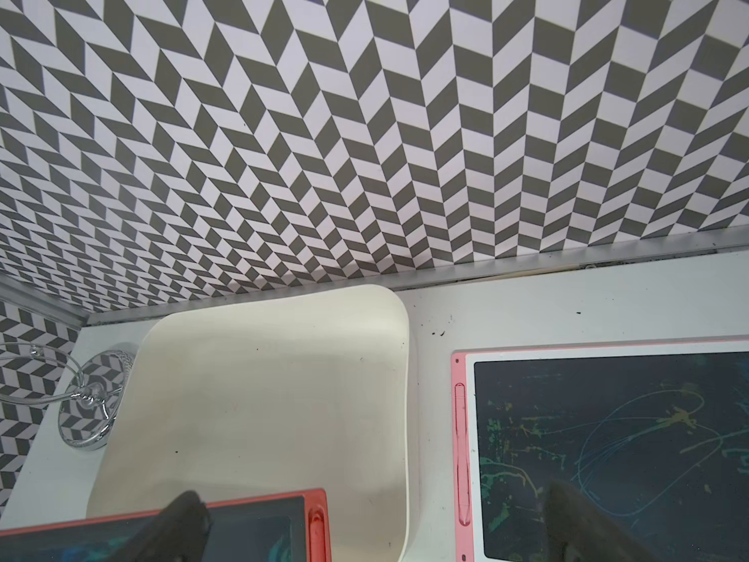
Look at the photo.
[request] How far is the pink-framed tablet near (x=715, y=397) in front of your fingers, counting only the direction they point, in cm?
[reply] 16.7 centimetres
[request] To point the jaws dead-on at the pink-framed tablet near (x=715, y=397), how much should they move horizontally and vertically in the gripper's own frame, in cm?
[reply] right 31.5 centimetres, then down 10.1 centimetres
